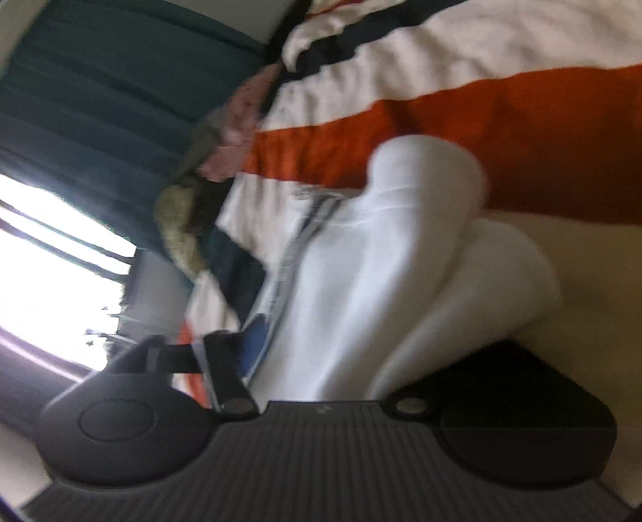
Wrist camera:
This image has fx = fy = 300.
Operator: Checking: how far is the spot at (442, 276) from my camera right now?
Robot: 8.1 cm.
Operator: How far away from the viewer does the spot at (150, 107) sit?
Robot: 128.7 cm.
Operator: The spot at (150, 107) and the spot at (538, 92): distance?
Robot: 173.3 cm.
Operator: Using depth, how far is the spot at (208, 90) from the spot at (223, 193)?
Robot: 76.4 cm.
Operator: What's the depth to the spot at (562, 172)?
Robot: 9.9 cm.
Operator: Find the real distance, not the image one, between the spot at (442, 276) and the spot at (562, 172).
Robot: 8.4 cm.
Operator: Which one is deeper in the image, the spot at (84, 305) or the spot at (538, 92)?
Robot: The spot at (84, 305).
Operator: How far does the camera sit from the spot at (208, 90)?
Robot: 141.7 cm.
